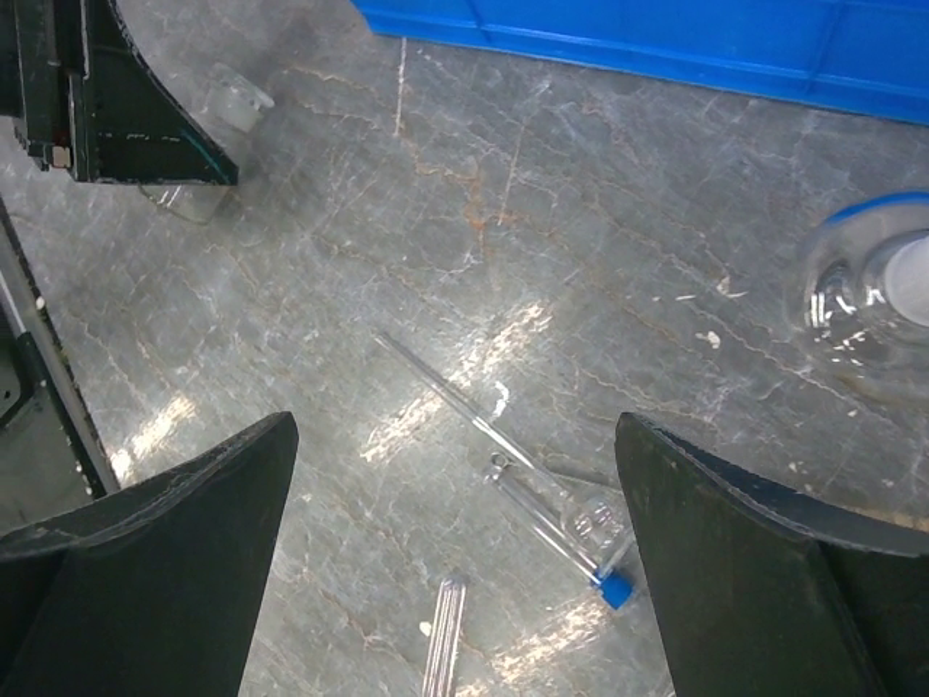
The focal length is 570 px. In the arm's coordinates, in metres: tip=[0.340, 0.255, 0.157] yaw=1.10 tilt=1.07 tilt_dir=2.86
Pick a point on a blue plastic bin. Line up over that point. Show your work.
Blue plastic bin: at (839, 54)
Going straight down, the gripper lands at: (553, 437)
Gap right in the picture ≈ 0.128 m
Gap up in the picture ≈ 0.146 m
Picture right, in the arm's axes = (cos(yaw), sin(yaw)) = (cos(1.10), sin(1.10)) = (0.454, 0.891)
Picture up, in the arm's axes = (-sin(yaw), cos(yaw)) = (-0.891, 0.454)
Move = gap right · picture right + gap up · picture up = 0.128 · (0.454, 0.891) + 0.146 · (-0.891, 0.454) = (-0.072, 0.180) m
New position = tip + move = (0.340, 0.255) + (-0.072, 0.180) = (0.268, 0.435) m
Distance to move = √((-0.072)² + 0.180²) = 0.194 m
Lined up before the move (within 0.02 m)? 0.194 ≥ 0.02, so no
